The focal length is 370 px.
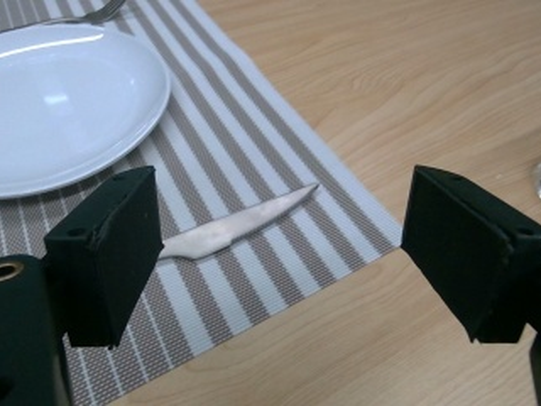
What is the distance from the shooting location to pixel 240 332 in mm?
196

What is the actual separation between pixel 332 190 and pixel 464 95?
177 mm

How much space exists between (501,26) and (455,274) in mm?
453

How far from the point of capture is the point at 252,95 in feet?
1.036

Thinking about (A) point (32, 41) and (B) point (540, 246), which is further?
(A) point (32, 41)

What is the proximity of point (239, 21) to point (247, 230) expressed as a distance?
0.878 ft

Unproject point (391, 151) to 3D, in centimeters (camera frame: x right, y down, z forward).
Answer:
(9.3, -4.0, 28.6)

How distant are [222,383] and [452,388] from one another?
116 millimetres

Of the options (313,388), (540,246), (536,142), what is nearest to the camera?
(540,246)

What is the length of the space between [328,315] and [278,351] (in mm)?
35

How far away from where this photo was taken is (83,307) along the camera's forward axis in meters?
0.074

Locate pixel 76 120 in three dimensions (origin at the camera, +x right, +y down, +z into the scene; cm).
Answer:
(-15.1, -6.4, 28.0)

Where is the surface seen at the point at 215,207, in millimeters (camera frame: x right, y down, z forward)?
(-37, 3, 243)

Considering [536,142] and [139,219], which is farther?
[536,142]

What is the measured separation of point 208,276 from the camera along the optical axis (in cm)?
21.3

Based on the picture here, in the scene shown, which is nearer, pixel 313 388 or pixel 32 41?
pixel 313 388

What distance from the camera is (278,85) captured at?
0.327 m

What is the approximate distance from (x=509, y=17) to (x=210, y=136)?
397mm

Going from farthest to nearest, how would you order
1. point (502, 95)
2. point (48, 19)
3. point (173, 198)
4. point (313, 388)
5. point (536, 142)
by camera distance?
point (48, 19), point (502, 95), point (536, 142), point (173, 198), point (313, 388)

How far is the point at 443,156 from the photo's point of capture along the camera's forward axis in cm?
28.6

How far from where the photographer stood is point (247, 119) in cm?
29.8

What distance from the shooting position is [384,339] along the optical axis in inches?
7.83

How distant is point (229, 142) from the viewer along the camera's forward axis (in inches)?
11.00
